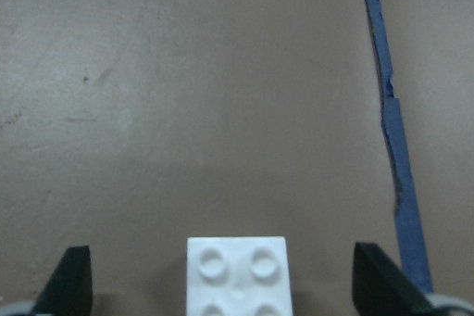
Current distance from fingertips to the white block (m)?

about 0.028 meters

